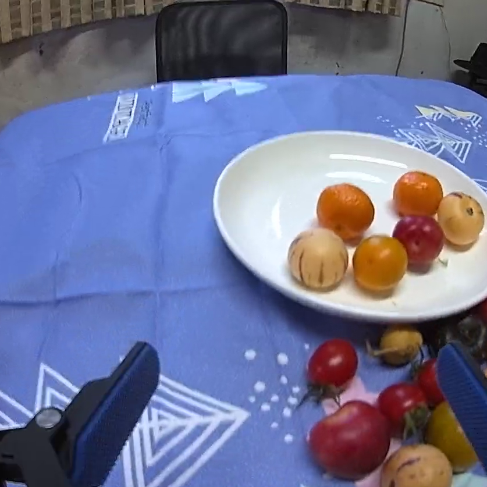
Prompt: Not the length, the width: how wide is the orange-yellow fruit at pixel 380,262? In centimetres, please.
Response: Probably around 3.7 cm.

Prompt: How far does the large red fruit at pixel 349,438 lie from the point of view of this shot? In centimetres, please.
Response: Close to 14.7 cm.

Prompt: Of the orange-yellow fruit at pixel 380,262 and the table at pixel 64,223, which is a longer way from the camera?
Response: The table.

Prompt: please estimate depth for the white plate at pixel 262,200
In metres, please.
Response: About 0.319 m.

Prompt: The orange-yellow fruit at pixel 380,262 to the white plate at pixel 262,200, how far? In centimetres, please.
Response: Estimated: 13.3 cm.

